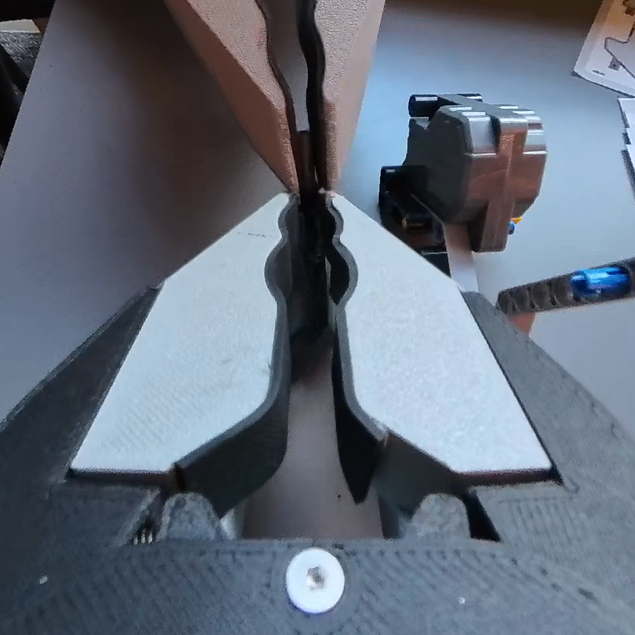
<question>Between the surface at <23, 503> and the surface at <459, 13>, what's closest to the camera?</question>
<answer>the surface at <23, 503></answer>
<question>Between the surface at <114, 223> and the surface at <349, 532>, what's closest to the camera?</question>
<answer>the surface at <349, 532></answer>
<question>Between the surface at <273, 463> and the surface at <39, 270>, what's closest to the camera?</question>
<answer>the surface at <273, 463></answer>
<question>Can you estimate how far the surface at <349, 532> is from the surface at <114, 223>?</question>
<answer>approx. 5.0 inches</answer>
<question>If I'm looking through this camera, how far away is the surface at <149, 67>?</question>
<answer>approx. 7.5 inches</answer>
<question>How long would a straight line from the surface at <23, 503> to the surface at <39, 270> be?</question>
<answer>approx. 5.0 inches</answer>
